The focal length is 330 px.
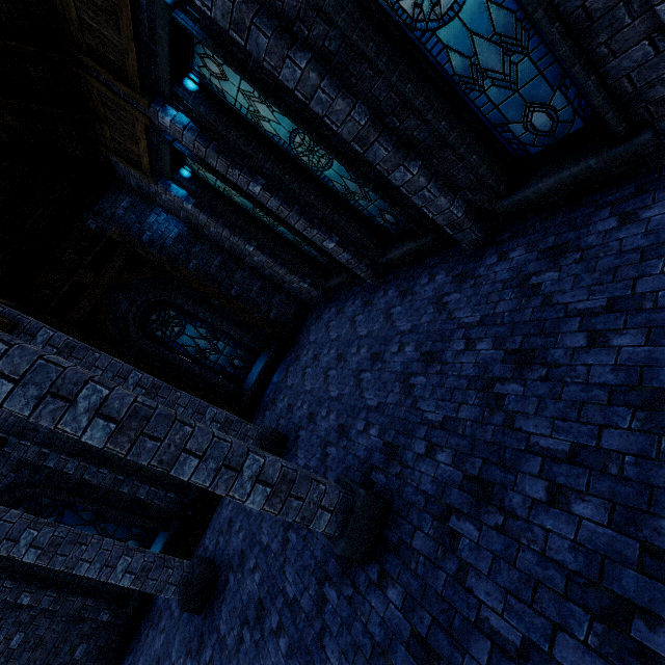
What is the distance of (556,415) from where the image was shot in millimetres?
3092

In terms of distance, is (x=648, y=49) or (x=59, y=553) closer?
(x=648, y=49)

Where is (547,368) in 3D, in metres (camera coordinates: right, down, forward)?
(2.20, 0.37, 3.41)

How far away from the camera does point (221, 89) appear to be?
564 cm

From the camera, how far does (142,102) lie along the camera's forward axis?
5949 mm

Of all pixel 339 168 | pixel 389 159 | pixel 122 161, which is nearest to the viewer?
pixel 389 159

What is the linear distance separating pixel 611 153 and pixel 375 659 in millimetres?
5690

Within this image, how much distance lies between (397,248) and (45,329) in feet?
22.2

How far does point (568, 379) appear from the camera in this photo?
317cm

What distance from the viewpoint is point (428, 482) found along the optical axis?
3.87m

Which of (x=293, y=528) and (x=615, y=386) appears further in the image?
(x=293, y=528)

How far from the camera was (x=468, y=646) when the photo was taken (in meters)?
2.70

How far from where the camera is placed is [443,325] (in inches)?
205

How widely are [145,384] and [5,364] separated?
4092mm

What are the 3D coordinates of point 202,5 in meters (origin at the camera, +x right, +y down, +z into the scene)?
(-1.55, -3.89, 3.96)

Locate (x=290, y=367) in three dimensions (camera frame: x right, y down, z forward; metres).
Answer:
(-1.33, 1.10, 10.48)

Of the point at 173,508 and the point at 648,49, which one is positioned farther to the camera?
the point at 173,508

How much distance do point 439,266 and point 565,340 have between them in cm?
317

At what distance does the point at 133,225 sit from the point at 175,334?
3433 mm

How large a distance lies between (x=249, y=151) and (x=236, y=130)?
1.28 ft

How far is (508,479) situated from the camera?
3139mm

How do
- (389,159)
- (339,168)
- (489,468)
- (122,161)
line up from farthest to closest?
(122,161) > (339,168) > (389,159) > (489,468)

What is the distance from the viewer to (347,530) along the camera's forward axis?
381 centimetres
